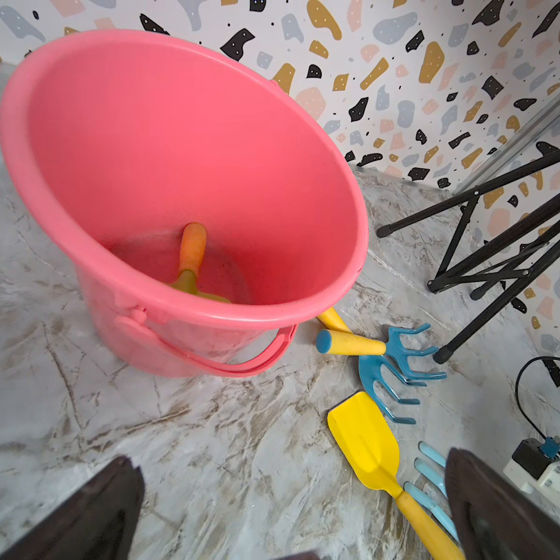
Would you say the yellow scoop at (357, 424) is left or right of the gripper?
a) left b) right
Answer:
b
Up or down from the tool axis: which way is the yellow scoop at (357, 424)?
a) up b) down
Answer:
b
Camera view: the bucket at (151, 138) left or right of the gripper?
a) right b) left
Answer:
b
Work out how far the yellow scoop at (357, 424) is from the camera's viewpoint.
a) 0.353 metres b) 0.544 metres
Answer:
a
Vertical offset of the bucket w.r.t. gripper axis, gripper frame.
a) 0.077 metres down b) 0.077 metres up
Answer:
b
